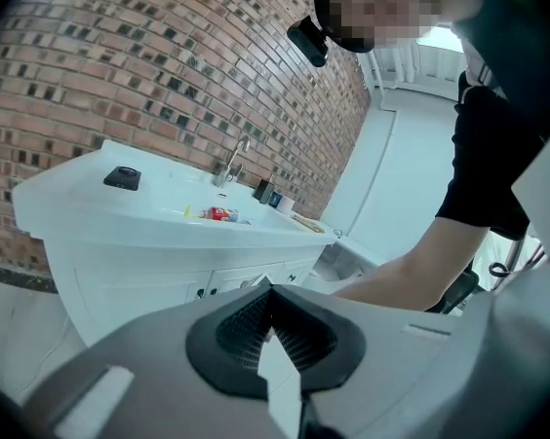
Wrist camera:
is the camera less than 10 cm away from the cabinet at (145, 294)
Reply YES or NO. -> NO
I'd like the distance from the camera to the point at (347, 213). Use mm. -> approximately 1556 mm
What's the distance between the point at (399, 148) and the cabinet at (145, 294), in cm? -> approximately 210.9 cm
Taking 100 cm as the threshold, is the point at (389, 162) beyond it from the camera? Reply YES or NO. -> YES
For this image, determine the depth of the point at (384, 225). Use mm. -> approximately 1290 mm
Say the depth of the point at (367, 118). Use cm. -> approximately 146.3 cm
